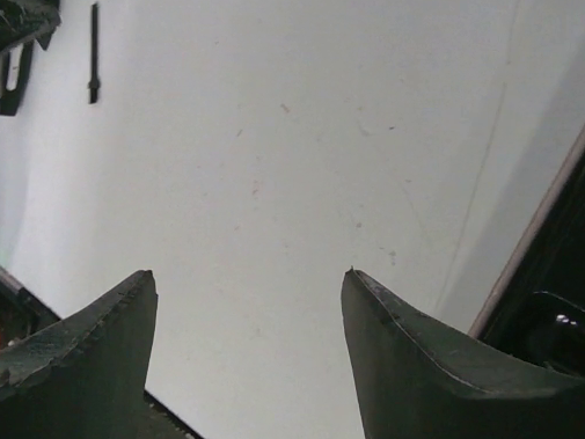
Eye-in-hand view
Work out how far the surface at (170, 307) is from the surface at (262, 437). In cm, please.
11.3 centimetres
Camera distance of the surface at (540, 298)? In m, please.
0.189 metres
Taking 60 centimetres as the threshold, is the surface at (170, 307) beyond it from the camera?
no
